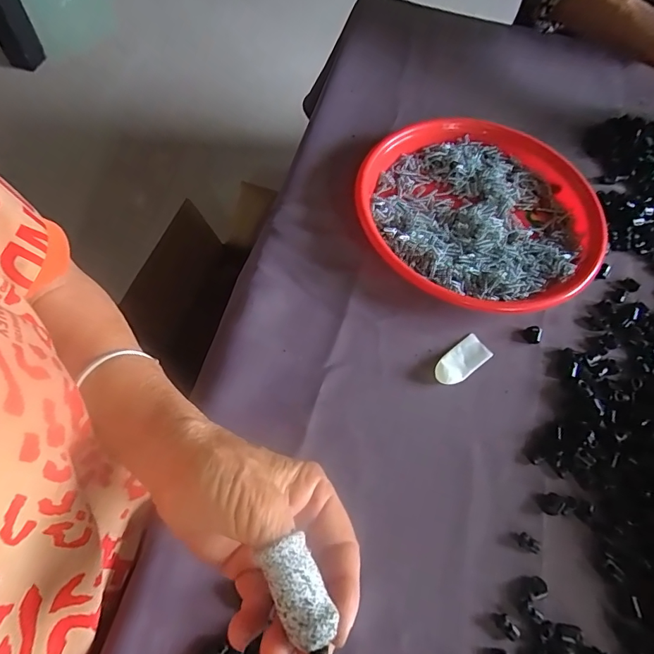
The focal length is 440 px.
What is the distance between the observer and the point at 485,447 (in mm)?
340

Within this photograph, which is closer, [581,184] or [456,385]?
[456,385]

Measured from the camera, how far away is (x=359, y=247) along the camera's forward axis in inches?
16.43

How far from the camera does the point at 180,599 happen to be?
28.3cm

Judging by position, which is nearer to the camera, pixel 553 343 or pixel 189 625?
pixel 189 625

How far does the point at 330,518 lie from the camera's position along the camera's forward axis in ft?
0.750

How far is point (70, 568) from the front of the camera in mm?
248

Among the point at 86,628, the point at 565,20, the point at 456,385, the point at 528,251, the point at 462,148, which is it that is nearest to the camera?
the point at 86,628

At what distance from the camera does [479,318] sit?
38.9 centimetres

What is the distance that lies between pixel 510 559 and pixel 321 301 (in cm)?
24.4

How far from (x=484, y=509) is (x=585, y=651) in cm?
9.7

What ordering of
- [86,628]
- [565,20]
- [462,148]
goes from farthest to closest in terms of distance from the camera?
[565,20] > [462,148] > [86,628]

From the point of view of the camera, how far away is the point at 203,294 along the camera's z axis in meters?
0.829

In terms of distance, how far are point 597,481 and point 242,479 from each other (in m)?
0.272

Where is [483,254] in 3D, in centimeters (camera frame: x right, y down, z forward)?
(14.6, -6.8, 40.9)

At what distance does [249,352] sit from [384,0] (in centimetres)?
56.6

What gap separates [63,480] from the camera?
222mm

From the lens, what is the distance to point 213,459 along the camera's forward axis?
21.5 cm

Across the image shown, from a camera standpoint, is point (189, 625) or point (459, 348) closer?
point (189, 625)

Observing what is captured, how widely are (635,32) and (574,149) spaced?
0.143 metres

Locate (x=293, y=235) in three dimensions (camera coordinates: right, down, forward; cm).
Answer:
(-3.2, -8.9, 42.1)

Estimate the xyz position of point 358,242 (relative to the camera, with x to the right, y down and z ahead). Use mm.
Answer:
(30, -81, 419)

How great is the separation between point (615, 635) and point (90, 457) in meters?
0.350
